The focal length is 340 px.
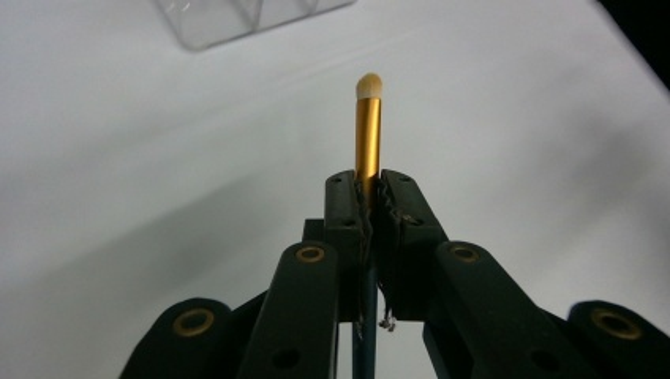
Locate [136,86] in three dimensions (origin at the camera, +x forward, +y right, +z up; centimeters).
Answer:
(17.5, -10.2, 5.3)

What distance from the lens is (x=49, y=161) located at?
153 millimetres

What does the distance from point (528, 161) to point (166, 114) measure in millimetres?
241

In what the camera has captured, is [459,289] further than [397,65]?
No

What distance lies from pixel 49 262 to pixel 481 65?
291mm

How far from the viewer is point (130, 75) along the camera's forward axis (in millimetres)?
176

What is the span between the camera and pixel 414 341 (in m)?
0.183

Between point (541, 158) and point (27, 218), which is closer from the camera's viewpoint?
point (27, 218)

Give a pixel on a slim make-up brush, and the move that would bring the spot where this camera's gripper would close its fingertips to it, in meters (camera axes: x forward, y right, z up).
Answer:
[367,117], offset (-0.015, 0.000, 0.028)

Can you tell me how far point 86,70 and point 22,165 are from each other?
54 millimetres

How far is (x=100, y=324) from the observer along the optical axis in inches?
5.57

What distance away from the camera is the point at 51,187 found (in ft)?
0.492

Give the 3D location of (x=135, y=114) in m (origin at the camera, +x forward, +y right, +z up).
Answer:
(0.171, -0.100, 0.038)

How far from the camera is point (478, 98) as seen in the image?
252mm

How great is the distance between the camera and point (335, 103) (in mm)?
210

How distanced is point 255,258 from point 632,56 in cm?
41.2

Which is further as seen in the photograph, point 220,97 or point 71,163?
point 220,97

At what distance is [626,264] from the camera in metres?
0.252
